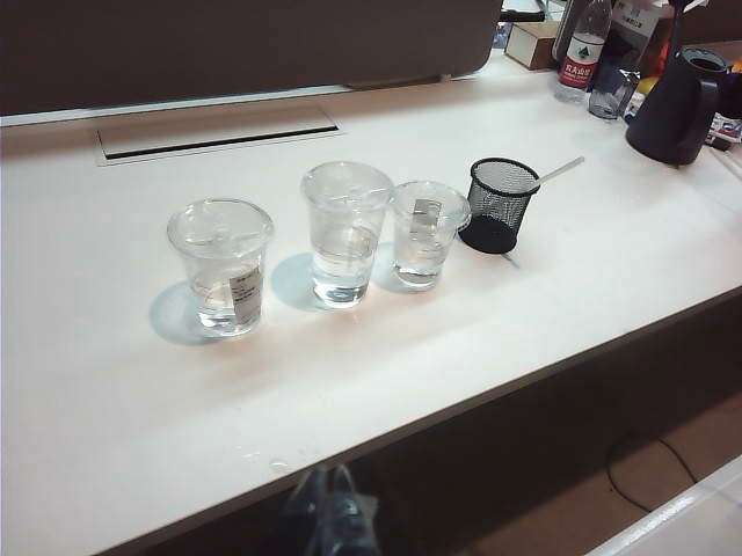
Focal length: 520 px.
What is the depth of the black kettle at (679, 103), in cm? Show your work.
Actual size: about 11.5 cm
Opposite edges: (653, 90), (712, 120)
Size in the image = sqrt((712 - 653)^2 + (120 - 90)^2) = 66 px
Depth = focal length * actual size / size in the image = 520 * 11.5 / 66 = 90.6 cm
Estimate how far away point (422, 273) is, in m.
0.635
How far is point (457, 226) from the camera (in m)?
0.587
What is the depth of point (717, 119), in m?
1.085
